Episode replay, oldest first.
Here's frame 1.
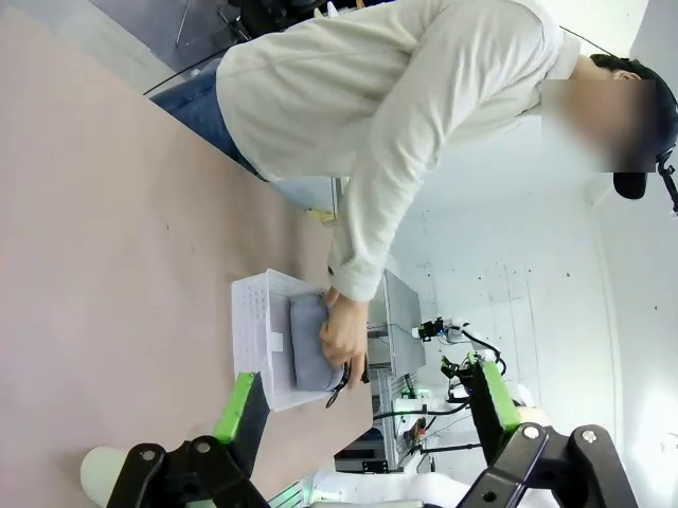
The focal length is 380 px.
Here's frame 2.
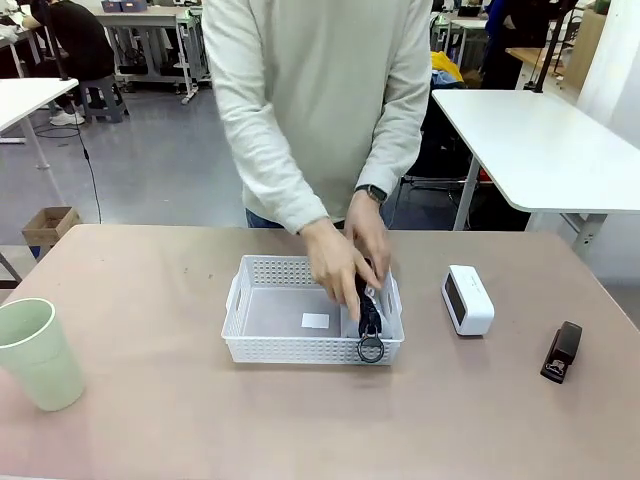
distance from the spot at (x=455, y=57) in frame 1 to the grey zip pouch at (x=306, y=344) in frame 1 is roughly 0.6 metres
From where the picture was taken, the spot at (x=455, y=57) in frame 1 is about 0.5 metres away.
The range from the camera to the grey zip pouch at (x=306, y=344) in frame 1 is 0.7 metres.
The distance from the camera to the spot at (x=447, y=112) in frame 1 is 0.5 metres.
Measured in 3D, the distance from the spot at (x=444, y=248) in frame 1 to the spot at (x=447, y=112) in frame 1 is 3.2 metres.
